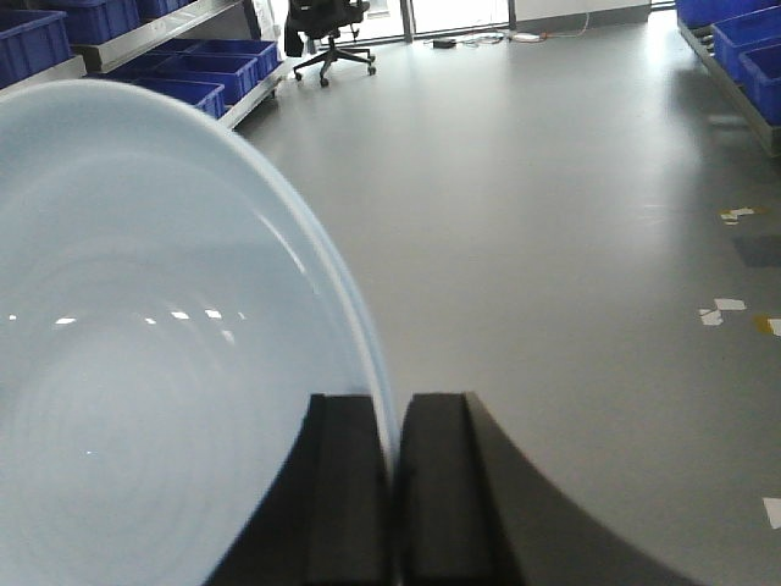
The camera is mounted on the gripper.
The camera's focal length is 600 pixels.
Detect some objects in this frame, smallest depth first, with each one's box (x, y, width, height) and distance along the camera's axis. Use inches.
blue plastic bin: [0, 10, 72, 78]; 83.5 in
blue plastic bin: [740, 45, 41, 81]; 88.0 in
metal shelf rack: [73, 0, 172, 73]; 95.3 in
blue plastic bin: [713, 6, 68, 77]; 104.4 in
blue plastic bin: [157, 55, 100, 50]; 131.7 in
blue plastic bin: [188, 39, 91, 43]; 149.2 in

